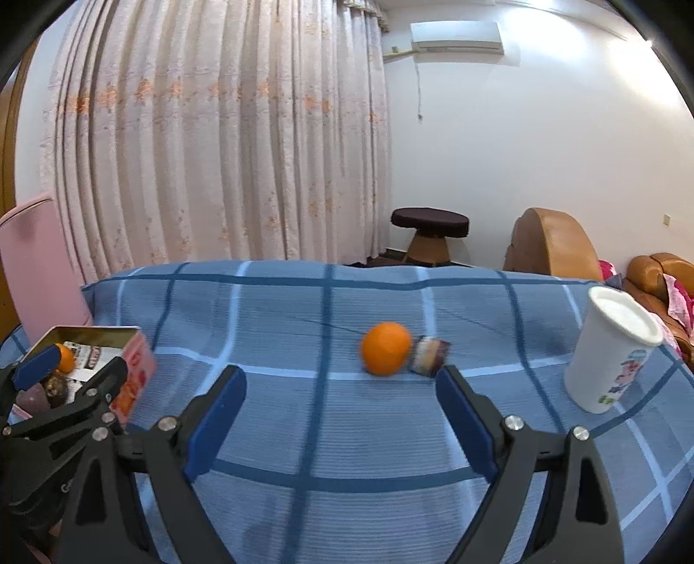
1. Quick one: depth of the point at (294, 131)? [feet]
4.2 ft
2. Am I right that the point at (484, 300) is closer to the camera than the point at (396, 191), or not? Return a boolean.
True
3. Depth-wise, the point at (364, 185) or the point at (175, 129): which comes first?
The point at (175, 129)
